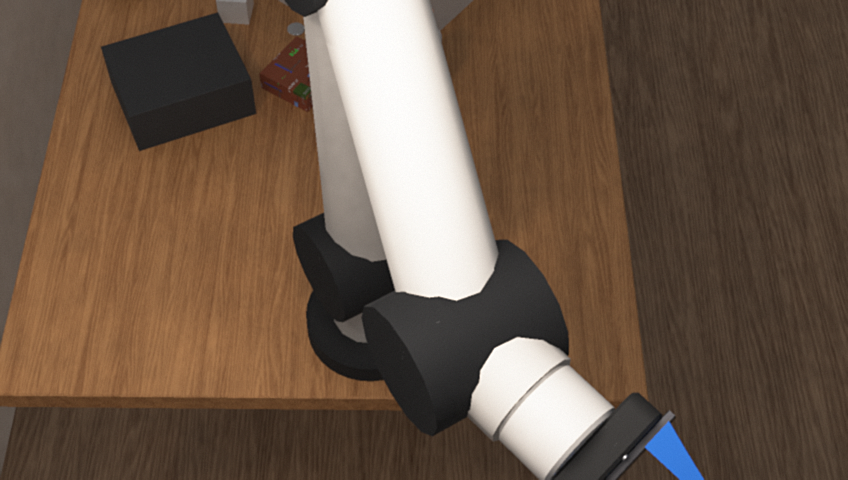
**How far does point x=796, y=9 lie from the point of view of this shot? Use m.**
2.70m

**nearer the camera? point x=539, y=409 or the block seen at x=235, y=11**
Point x=539, y=409

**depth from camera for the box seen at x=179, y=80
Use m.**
1.42m

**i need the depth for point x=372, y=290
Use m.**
1.13m

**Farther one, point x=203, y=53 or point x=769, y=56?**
Point x=769, y=56

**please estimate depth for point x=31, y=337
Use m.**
1.28m

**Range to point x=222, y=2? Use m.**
1.53m

